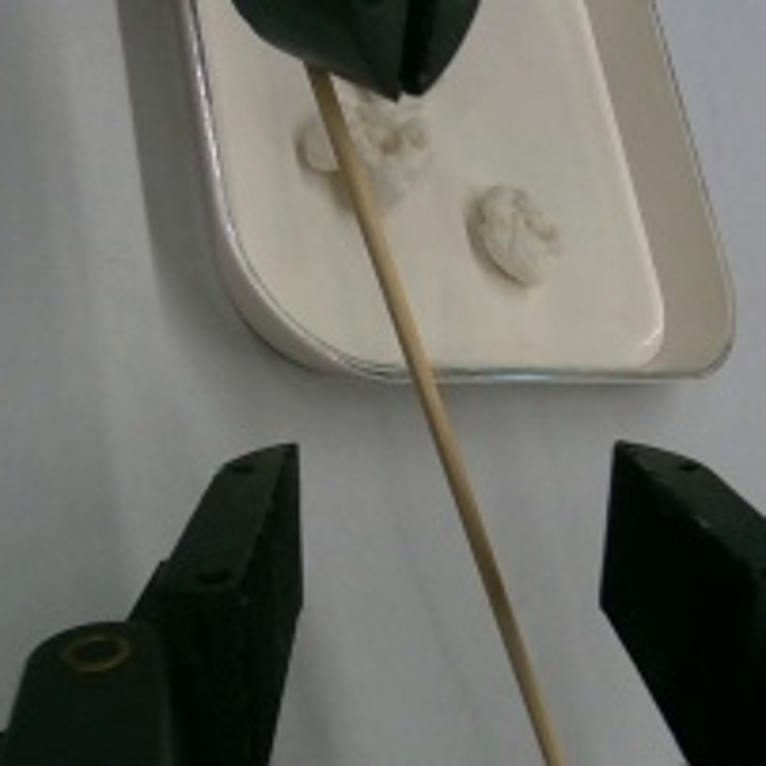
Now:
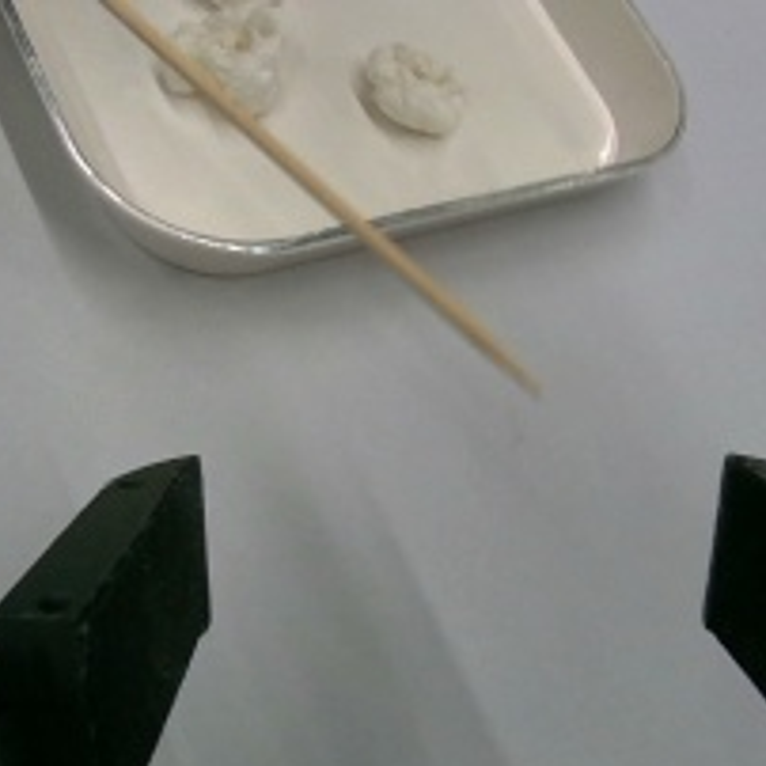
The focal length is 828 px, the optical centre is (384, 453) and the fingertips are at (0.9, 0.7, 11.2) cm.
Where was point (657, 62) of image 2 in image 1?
[721, 281]
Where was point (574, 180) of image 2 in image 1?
[629, 377]
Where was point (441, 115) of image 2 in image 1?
[537, 269]
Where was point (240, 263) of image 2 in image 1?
[326, 365]
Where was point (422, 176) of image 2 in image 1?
[501, 318]
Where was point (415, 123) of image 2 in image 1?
[511, 268]
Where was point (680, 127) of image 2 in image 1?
[726, 351]
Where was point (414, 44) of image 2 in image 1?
[531, 195]
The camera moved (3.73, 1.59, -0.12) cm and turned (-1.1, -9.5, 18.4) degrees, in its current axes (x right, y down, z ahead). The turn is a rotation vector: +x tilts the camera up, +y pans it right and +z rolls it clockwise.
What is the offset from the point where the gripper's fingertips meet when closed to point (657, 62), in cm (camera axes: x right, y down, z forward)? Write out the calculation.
Same point in image 1: (721, 281)
Lens distortion: small
With the camera's turn undone = (721, 281) rotated by (1.1, 9.5, -18.4) degrees = (811, 121)
Shift in x = 811 - 657 = 154 px
Pixels from centre = 811 - 384 = 427 px
Depth = (focal length * move right - pixels from centre * move ahead) / shift = (828 * 3.73 - 427 * (-0.12)) / 154 = (3088.44 - (-51.24)) / 154 = 3139.68 / 154 = 20.4 cm
Right of the camera = (x - centre x) * depth / focal length = (657 - 384) * 20.4 / 828 = 6.7 cm
Down from the camera = (y - centre y) * depth / focal length = (62 - 453) * 20.4 / 828 = -9.6 cm
From the fingertips = (right, down, depth) - fingertips = (6.7, -9.6, 20.4) - (0.9, 0.7, 11.2) = (5.8, -10.3, 9.2) cm
Between the fingers? no
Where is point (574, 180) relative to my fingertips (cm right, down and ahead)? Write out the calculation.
Same point in image 1: (629, 377)
Lens distortion: small
With the camera's turn undone = (629, 377) rotated by (1.1, 9.5, -18.4) degrees = (743, 255)
Shift in x = 743 - 574 = 169 px
Pixels from centre = 743 - 384 = 359 px
Depth = (focal length * move right - pixels from centre * move ahead) / shift = (828 * 3.73 - 359 * (-0.12)) / 169 = (3088.44 - (-43.08)) / 169 = 3131.52 / 169 = 18.5 cm
Right of the camera = (x - centre x) * depth / focal length = (574 - 384) * 18.5 / 828 = 4.2 cm
Down from the camera = (y - centre y) * depth / focal length = (180 - 453) * 18.5 / 828 = -6.1 cm
From the fingertips = (right, down, depth) - fingertips = (4.2, -6.1, 18.5) - (0.9, 0.7, 11.2) = (3.3, -6.8, 7.3) cm
Between the fingers? no
